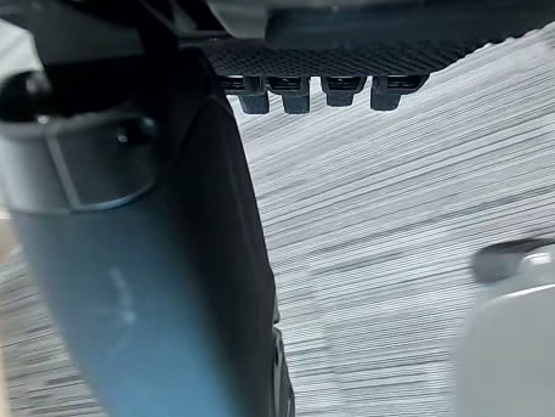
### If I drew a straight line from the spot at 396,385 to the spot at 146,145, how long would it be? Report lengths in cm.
Approximately 63.8 centimeters.

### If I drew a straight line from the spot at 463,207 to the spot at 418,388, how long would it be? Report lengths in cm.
Approximately 28.8 centimeters.

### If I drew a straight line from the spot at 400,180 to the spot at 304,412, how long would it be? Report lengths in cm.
Approximately 44.0 centimeters.

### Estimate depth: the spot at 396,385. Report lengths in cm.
Close to 57.7 centimeters.

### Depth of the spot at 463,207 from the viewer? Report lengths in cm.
About 51.6 centimeters.

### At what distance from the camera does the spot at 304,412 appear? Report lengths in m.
Depth: 0.667 meters.

